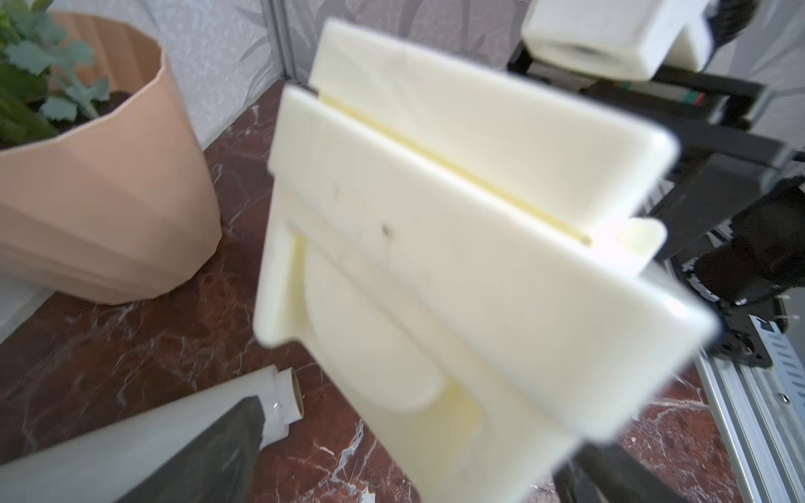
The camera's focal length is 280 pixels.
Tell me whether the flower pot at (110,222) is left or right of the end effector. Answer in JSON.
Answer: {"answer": "left"}
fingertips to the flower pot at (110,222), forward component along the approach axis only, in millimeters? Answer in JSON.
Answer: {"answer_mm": 135}
